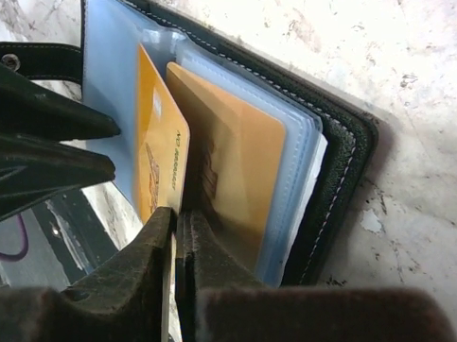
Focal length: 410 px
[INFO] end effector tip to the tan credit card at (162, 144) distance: 0.026 m
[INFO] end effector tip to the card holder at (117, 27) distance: 0.079 m
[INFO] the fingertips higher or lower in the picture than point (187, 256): higher
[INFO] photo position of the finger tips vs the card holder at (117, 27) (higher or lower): lower
